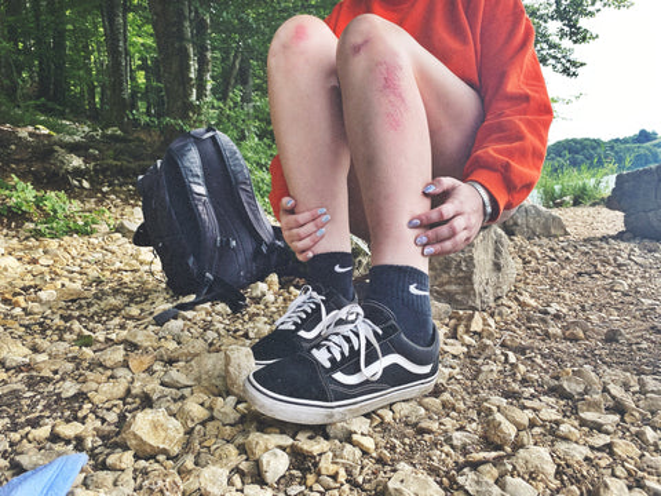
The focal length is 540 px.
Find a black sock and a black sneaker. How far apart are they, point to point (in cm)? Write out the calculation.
Black sock: pixel (404, 299), depth ~ 70.2 cm
Black sneaker: pixel (346, 371), depth ~ 66.5 cm
Gap across the image ~ 11.4 cm
Depth gap = 70.2 - 66.5 = 3.7 cm
Straight-line distance = sqrt(gap across the image**2 + depth gap**2) = sqrt(11.4**2 + 3.7**2) = 12.0 cm
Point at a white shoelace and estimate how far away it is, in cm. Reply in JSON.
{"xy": [349, 339], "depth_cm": 68.7}
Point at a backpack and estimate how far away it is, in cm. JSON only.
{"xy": [207, 222], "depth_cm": 114.8}
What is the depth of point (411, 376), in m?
0.70
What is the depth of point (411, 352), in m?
0.69
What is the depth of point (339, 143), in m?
0.81
